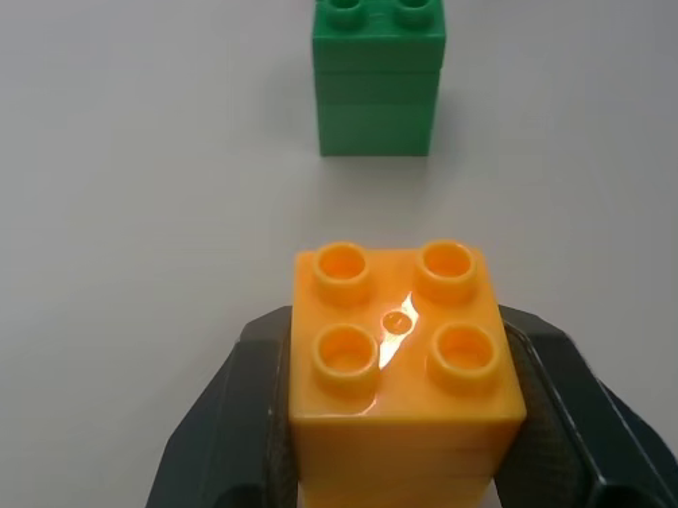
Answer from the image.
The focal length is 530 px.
distance from camera to pixel [503, 345]:
0.078 m
distance from pixel [376, 86] to the green cube at [379, 54]:
0.009 m
pixel [480, 336] / pixel [402, 398] distance:
0.014 m
yellow-orange cube (x, y):
[405, 373]
